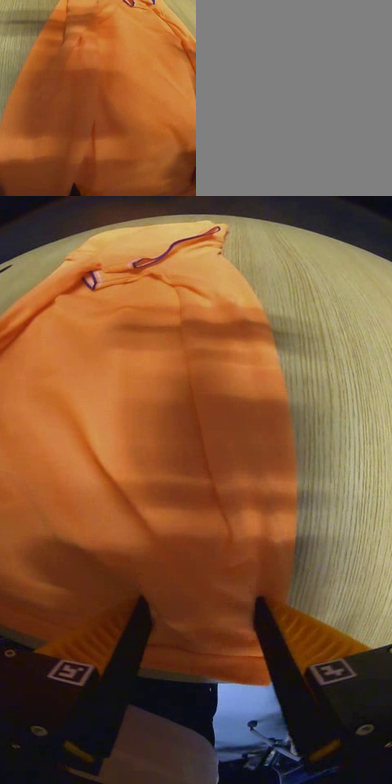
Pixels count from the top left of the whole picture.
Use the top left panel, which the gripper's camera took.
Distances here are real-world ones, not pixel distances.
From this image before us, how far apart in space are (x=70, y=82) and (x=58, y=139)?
0.058 meters

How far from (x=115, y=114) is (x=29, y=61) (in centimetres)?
10.0

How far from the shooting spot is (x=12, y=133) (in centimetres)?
12.2

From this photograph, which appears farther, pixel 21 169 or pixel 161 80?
pixel 161 80

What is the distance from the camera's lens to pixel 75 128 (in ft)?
0.455

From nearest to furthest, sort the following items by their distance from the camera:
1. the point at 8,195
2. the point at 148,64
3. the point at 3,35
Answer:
the point at 8,195 → the point at 3,35 → the point at 148,64

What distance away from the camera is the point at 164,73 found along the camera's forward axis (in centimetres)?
19.8

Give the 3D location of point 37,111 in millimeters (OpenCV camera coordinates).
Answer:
(-51, 13, 134)

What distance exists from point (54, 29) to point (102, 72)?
7.6cm

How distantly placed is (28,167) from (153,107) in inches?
5.63

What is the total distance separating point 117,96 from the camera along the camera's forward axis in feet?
0.537

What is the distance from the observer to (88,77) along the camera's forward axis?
0.156 meters

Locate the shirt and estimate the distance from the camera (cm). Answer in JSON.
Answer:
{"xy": [105, 100], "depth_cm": 16.0}

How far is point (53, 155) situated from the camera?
0.412 feet

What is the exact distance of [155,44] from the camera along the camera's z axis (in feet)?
0.693

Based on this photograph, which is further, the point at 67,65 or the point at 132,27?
the point at 132,27

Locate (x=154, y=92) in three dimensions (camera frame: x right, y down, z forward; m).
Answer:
(0.066, -0.008, 0.183)

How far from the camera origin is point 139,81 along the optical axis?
178 mm
